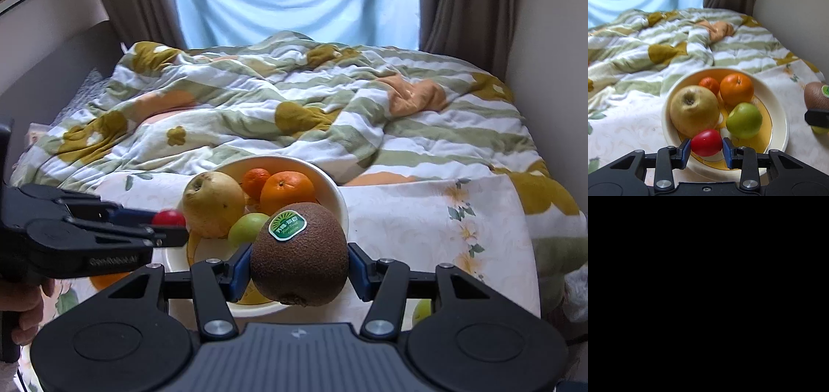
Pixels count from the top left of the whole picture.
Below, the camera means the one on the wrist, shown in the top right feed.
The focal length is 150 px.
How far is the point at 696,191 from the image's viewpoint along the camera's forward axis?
55 mm

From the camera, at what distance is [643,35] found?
2.412 feet

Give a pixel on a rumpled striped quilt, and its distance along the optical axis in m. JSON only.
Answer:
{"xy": [667, 36], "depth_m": 0.717}

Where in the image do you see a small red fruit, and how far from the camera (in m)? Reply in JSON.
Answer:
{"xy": [706, 142], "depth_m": 0.130}

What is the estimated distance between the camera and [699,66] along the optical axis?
494 millimetres

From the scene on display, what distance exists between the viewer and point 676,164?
0.098 meters

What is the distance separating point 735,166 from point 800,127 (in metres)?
0.222

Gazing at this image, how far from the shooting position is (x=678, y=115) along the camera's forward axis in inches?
7.12

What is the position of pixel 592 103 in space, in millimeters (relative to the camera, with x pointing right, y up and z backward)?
(-443, -12, -429)

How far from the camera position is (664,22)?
2.658 feet

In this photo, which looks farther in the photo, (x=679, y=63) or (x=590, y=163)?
(x=679, y=63)

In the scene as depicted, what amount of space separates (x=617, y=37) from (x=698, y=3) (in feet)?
3.075

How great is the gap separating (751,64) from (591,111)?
0.659 meters

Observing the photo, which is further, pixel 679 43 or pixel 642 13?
pixel 642 13

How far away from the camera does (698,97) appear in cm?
18.4

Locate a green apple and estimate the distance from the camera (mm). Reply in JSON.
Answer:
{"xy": [744, 120], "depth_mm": 186}

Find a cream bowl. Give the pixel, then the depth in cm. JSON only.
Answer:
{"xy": [782, 122], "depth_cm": 21.6}

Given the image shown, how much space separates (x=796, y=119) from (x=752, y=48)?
559mm

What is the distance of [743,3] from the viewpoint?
3.724 feet

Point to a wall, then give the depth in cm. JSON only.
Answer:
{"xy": [815, 10], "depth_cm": 58.4}

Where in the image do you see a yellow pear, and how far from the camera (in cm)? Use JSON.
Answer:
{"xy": [694, 109], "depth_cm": 17.6}

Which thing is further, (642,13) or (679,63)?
(642,13)

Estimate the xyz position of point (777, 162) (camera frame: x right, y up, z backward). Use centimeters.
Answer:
(4.2, -3.9, -7.7)
